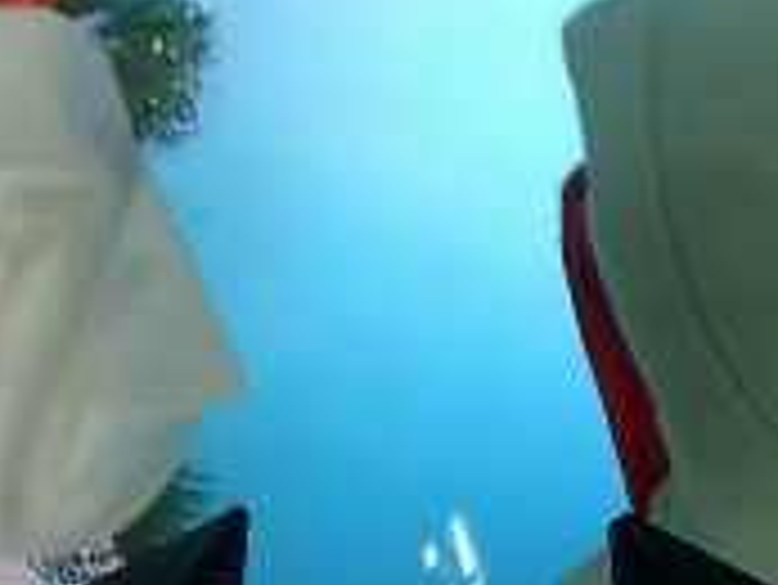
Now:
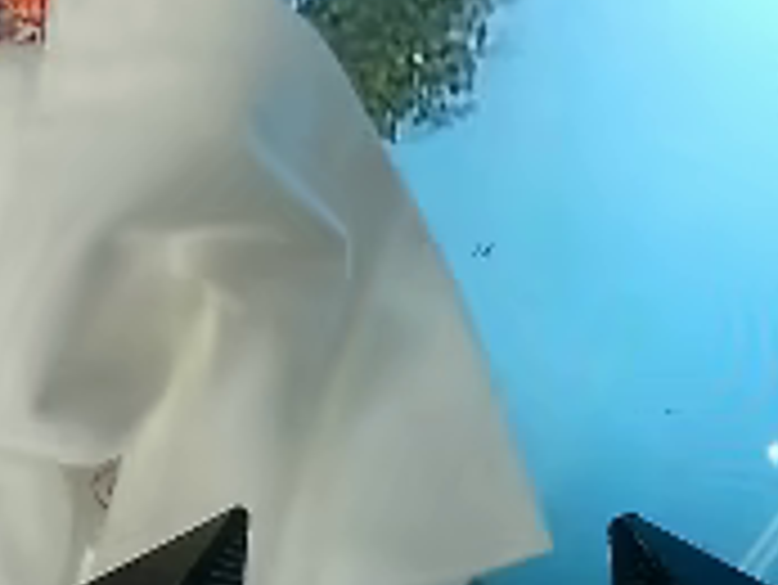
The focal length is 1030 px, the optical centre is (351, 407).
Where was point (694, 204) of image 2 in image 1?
[331, 189]
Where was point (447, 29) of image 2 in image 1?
[170, 82]
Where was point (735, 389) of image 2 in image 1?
[360, 304]
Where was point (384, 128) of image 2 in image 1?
[131, 149]
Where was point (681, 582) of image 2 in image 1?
on the gripper
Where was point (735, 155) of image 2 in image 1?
[351, 159]
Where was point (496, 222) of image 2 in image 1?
[209, 208]
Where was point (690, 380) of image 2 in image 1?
[334, 301]
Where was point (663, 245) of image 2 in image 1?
[314, 216]
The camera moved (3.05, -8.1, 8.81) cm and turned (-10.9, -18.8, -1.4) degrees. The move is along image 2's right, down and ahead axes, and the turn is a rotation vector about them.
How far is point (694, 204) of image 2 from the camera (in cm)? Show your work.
Same point in image 1: (331, 189)
Lens distortion: small
Without the rotation = (331, 189) rotated by (10.9, 18.8, 1.4) degrees = (699, -43)
Disparity in y = -43 - 204 = -247 px
Pixels from centre = -43 - 407 = -450 px
Depth = (focal length · move down - pixels from centre · move ahead) / disparity = (1030 · (-8.1) - (-450) · 8.81) / (-247) = (-8343 - (-3964.5)) / (-247) = -4378.5 / (-247) = 17.7 cm
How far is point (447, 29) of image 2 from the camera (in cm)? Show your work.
Same point in image 1: (170, 82)
Lens distortion: small
Without the rotation = (170, 82) rotated by (10.9, 18.8, 1.4) degrees = (523, -151)
Disparity in y = -151 - 29 = -180 px
Pixels from centre = -151 - 407 = -558 px
Depth = (focal length · move down - pixels from centre · move ahead) / disparity = (1030 · (-8.1) - (-558) · 8.81) / (-180) = (-8343 - (-4915.98)) / (-180) = -3427.02 / (-180) = 19.0 cm
